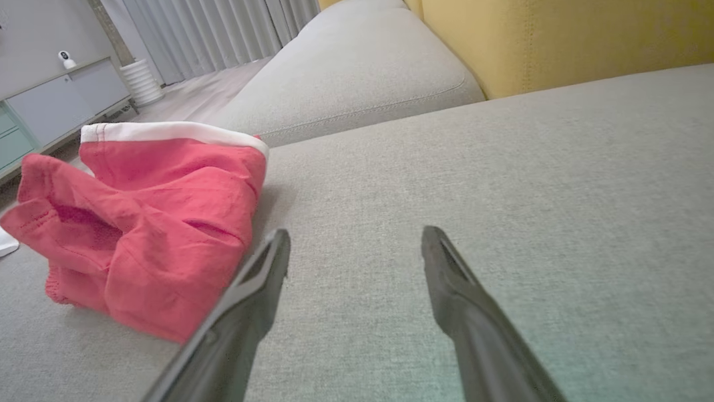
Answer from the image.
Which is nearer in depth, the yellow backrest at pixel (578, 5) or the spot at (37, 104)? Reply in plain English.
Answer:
I'd say the yellow backrest at pixel (578, 5).
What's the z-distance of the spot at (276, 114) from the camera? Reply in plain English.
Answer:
It's roughly 609 mm from the lens.
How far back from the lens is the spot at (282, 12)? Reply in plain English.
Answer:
The camera is 3391 mm from the spot at (282, 12).
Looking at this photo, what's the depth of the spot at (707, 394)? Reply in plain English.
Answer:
That's 110 mm.
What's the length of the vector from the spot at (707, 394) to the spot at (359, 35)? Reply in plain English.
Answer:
They're about 996 mm apart.
